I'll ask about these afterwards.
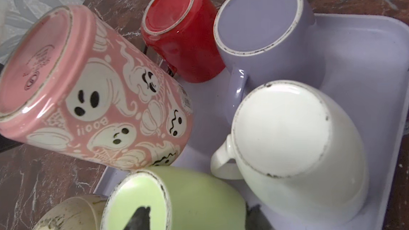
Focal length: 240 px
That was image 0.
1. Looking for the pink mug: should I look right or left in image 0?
left
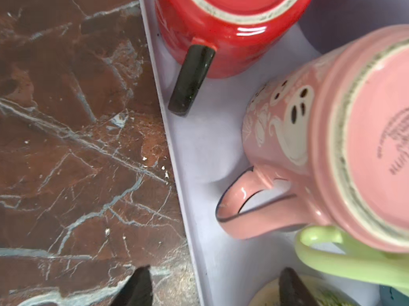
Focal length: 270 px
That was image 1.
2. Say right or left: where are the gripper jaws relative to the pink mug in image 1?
left
